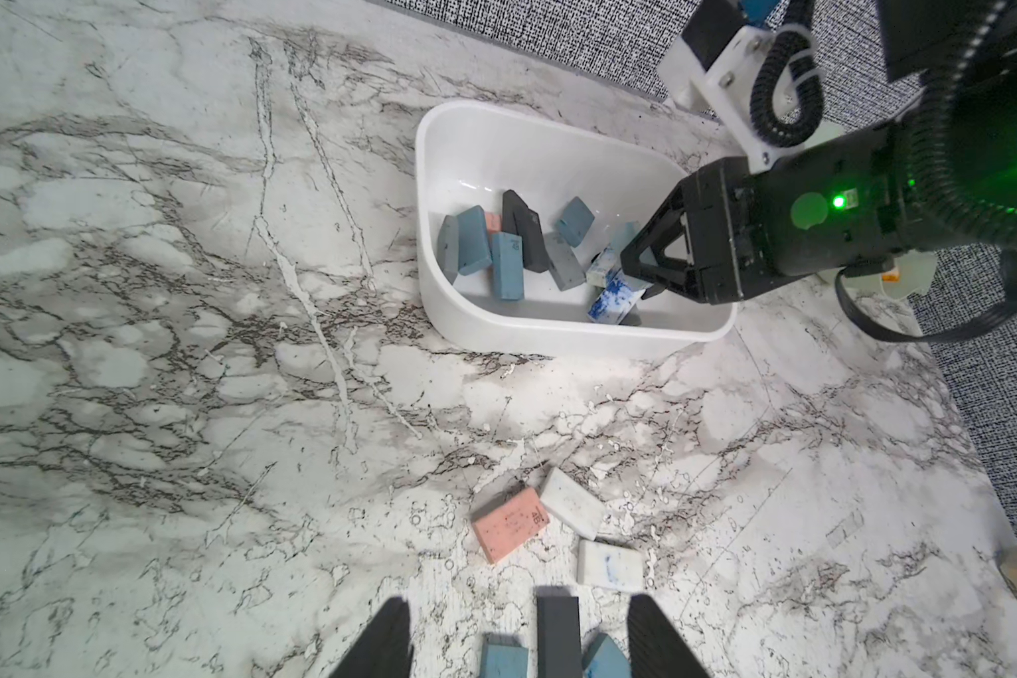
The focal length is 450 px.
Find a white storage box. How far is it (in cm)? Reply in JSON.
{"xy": [486, 149], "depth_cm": 32.8}
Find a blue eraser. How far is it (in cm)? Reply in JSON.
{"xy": [504, 661], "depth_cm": 23.8}
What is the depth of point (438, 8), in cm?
43.4
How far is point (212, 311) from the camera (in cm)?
25.0
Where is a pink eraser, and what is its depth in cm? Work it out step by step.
Pixel: (513, 523)
Edges: (480, 545), (541, 505)
Span in pixels = √((541 − 480)² + (545 − 505)²) = 73 px
Real span ≈ 4.3 cm
Depth = focal length × real span / span in pixels = 450 × 4.3 / 73 = 26.5 cm
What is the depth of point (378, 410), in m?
0.27
